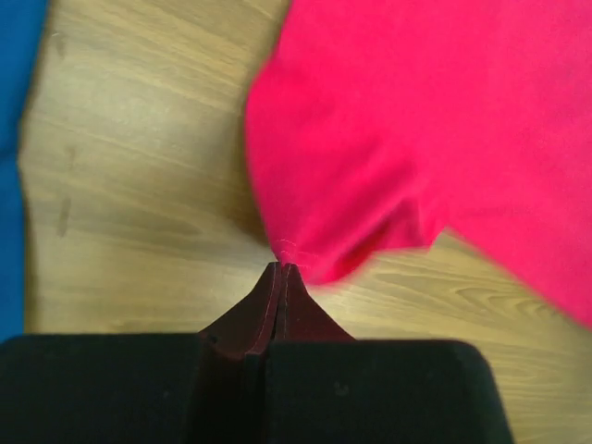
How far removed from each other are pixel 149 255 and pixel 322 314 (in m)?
0.175

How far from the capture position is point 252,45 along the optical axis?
0.238m

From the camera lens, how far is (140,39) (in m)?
0.212

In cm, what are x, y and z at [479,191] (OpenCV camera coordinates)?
(16.5, -3.1, 32.7)

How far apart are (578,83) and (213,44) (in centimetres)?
33.8

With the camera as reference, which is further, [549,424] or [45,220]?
[549,424]

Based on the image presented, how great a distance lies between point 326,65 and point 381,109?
5.5cm

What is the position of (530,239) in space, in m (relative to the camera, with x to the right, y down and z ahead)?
(0.239, 0.013, 0.370)

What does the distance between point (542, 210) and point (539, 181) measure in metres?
0.032

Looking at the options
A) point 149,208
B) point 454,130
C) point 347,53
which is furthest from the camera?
point 454,130

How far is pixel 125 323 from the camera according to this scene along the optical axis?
0.769ft

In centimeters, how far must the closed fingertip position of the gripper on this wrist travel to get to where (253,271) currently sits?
11.8

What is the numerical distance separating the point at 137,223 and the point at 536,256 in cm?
38.8

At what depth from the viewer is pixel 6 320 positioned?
7.67 inches

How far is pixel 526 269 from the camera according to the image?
38.1 centimetres

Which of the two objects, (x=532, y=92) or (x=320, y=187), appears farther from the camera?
(x=532, y=92)

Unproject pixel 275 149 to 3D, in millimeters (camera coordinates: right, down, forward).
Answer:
(-16, -53, 249)

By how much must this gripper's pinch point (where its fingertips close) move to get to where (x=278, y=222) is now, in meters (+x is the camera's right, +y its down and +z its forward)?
(-0.007, -0.021, 0.104)

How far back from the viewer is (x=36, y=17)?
0.592ft

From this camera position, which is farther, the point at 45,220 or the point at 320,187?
the point at 320,187

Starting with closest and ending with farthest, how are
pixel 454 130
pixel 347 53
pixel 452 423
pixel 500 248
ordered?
pixel 452 423, pixel 347 53, pixel 454 130, pixel 500 248

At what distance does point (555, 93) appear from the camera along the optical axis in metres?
0.333

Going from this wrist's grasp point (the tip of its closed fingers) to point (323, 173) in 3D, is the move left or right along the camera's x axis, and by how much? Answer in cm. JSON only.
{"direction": "right", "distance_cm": 2.4}

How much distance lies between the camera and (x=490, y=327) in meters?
0.378

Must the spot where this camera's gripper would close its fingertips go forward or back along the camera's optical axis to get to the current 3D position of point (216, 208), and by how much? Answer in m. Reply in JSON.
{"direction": "forward", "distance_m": 0.097}

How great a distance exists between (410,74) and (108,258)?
0.251 m

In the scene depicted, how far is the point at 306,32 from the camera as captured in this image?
0.806 feet
